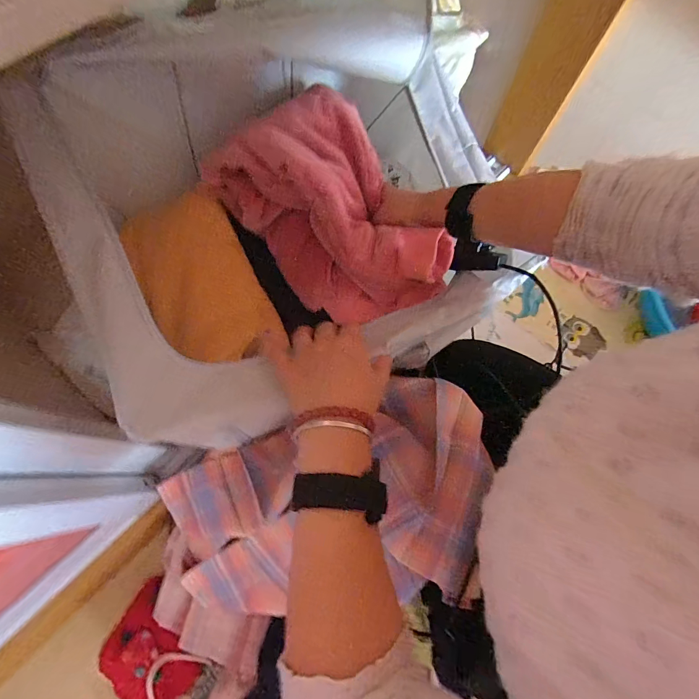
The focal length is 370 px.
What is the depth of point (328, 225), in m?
0.428
